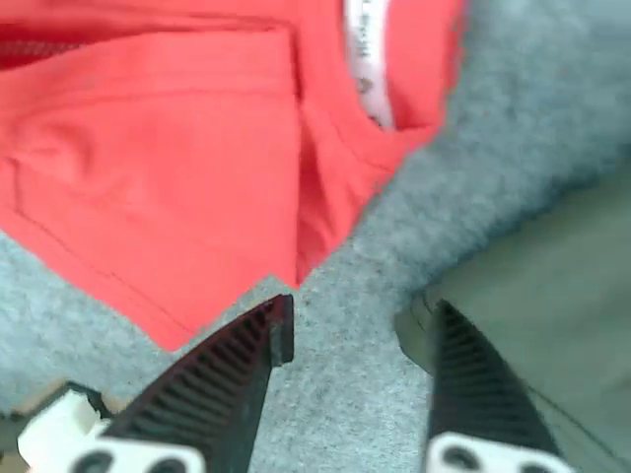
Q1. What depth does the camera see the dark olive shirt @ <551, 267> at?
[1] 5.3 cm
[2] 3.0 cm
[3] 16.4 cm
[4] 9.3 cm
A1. 3

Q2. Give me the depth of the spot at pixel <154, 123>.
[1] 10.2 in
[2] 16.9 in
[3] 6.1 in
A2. 3

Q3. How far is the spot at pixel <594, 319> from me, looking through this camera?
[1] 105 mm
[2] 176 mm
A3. 2

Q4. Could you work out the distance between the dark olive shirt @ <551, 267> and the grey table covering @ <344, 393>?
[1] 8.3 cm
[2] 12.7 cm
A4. 2

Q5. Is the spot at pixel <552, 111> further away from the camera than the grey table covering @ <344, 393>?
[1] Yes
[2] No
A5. 2

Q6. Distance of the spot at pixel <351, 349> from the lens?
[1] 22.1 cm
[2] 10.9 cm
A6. 1

